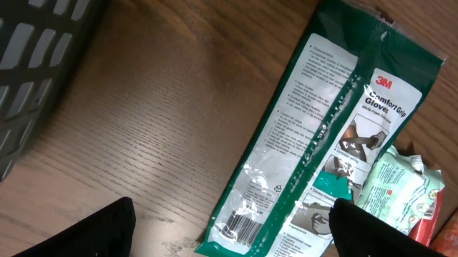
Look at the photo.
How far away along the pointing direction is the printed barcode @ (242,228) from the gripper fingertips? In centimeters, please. 10.7
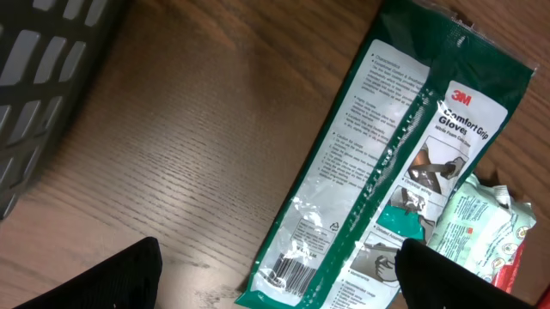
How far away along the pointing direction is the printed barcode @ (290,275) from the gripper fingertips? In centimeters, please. 10.7
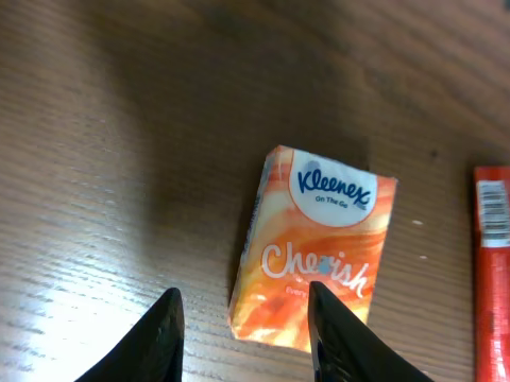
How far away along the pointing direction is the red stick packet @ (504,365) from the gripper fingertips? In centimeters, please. 4.6
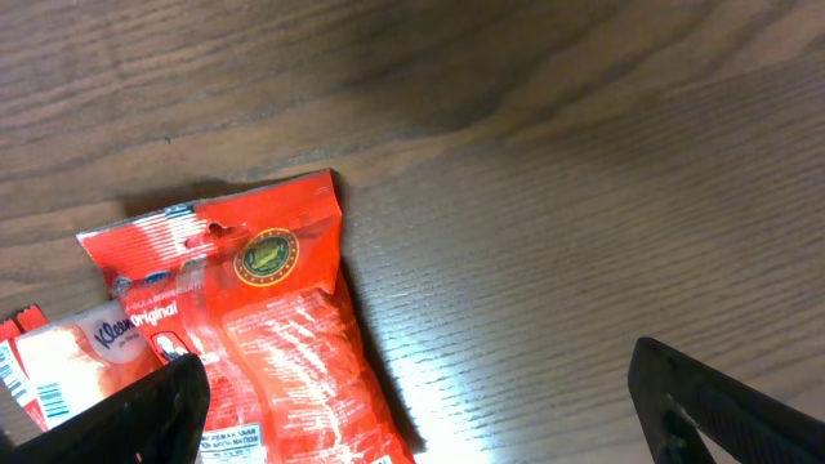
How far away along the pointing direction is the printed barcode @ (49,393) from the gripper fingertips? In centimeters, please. 4.7
